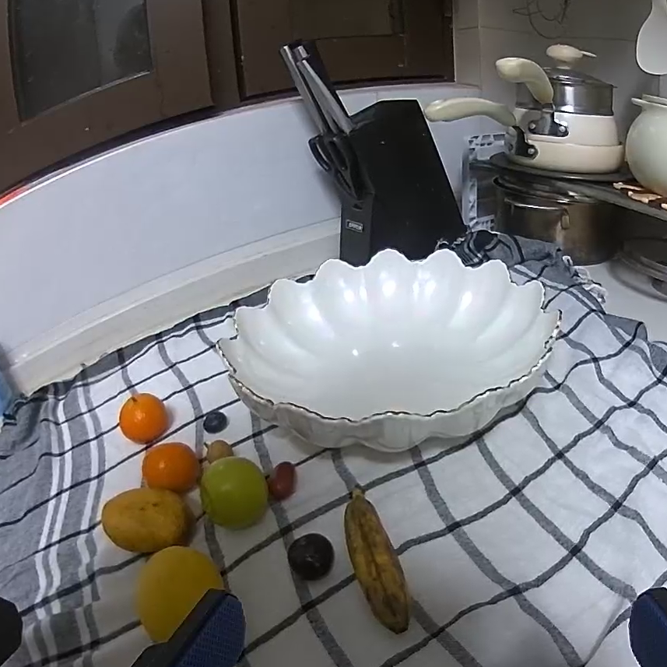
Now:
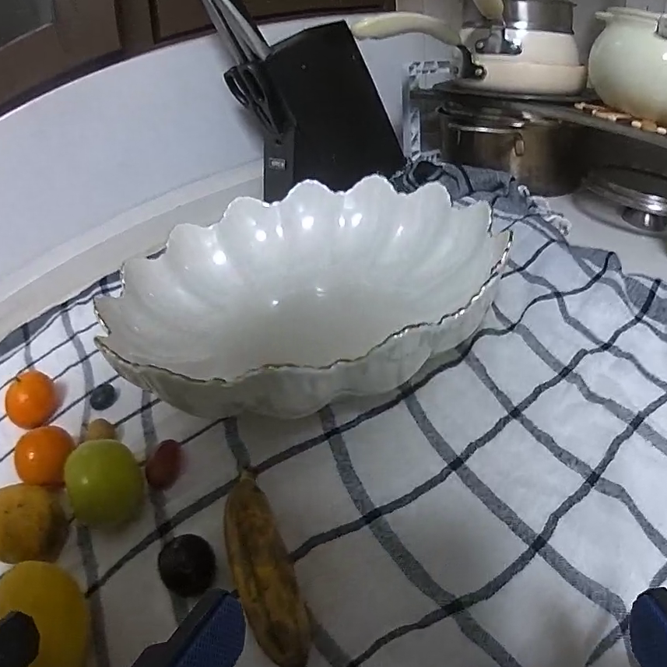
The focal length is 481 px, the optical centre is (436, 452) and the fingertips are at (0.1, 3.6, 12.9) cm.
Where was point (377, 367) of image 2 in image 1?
[464, 418]
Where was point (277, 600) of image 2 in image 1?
[392, 579]
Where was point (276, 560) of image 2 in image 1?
[390, 552]
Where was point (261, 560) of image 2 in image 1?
[379, 551]
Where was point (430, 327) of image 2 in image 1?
[503, 390]
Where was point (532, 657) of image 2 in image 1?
[570, 627]
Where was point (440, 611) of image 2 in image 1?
[504, 593]
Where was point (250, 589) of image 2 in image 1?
[371, 571]
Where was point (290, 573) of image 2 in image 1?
[398, 562]
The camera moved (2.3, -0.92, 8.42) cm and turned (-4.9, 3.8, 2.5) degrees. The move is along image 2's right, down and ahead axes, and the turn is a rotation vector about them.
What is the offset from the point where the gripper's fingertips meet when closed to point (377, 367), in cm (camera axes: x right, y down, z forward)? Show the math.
Match in image 1: (464, 418)
Lens distortion: small
Corrected for the turn = (464, 418) rotated by (4.9, -3.8, -2.5) degrees = (430, 376)
Disparity in x = 430 − 377 = 53 px
Pixels from centre = 430 − 436 = -6 px
Depth = (focal length × move right − pixels from centre × move ahead) ÷ disparity = (481 × 2.3 − (-6) × 8.42) ÷ 53 = (1106.3 − (-50.52)) ÷ 53 = 1156.82 ÷ 53 = 21.8 cm
Right of the camera = (x − centre x) × depth ÷ focal length = (377 − 436) × 21.8 ÷ 481 = -2.7 cm
Down from the camera = (y − centre y) × depth ÷ focal length = (367 − 452) × 21.8 ÷ 481 = -3.9 cm
Offset = (right, down, depth) − fingertips = (-2.7, -3.9, 21.8) − (0.1, 3.6, 12.9) = (-2.8, -7.5, 8.9) cm
Would closing now pinch that exact spot? no
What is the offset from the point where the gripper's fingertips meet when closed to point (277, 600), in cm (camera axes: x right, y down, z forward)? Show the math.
Match in image 1: (392, 579)
Lens distortion: too large to triangulate
Depth ≈ 17.5 cm
Right of the camera ≈ -6.2 cm
Down from the camera ≈ 5.8 cm
Offset = (right, down, depth) − fingertips = (-6.2, 5.8, 17.5) − (0.1, 3.6, 12.9) = (-6.3, 2.2, 4.6) cm
Would closing now pinch that exact spot? no
